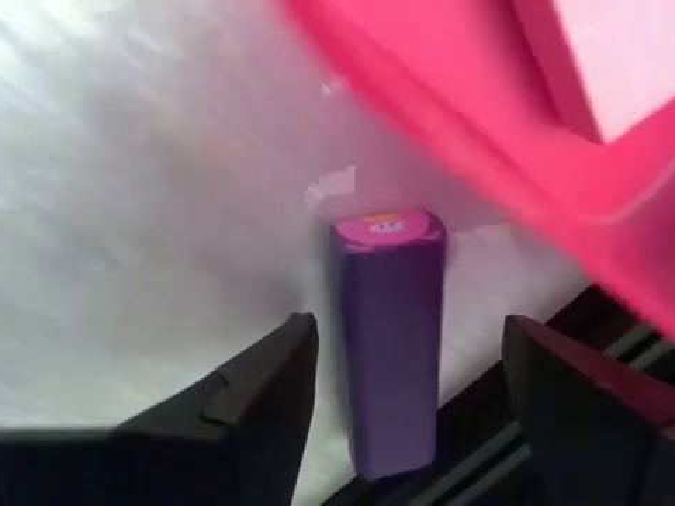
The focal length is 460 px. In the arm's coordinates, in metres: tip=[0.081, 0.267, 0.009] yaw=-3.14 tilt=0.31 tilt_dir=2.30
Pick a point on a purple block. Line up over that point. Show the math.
Purple block: at (388, 338)
Where the gripper would land: (413, 323)
Offset right in the image ≈ -0.007 m
Offset up in the image ≈ -0.003 m
Image right, in the arm's axes = (cos(yaw), sin(yaw)) = (cos(-3.14), sin(-3.14)) = (-1.000, -0.002)
Image up, in the arm's axes = (-sin(yaw), cos(yaw)) = (0.002, -1.000)
Move = offset right × image right + offset up × image up = -0.007 × (-1.000, -0.002) + (-0.003) × (0.002, -1.000) = (0.007, 0.003) m
Target = tip + move = (0.081, 0.267) + (0.007, 0.003) = (0.088, 0.270) m
Distance to move = √(0.007² + 0.003²) = 0.008 m
Lined up to begin with (within 0.02 m)? 0.008 < 0.02, so yes
